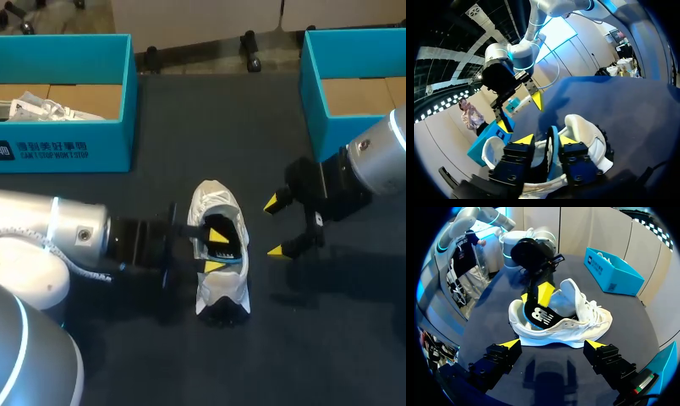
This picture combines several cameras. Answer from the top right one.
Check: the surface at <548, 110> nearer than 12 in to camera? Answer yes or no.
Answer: no
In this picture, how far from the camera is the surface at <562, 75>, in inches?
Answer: 82.7 in
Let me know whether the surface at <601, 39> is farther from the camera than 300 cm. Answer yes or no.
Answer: no
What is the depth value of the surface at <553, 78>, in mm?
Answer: 2014 mm
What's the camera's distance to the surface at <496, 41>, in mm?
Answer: 3612 mm
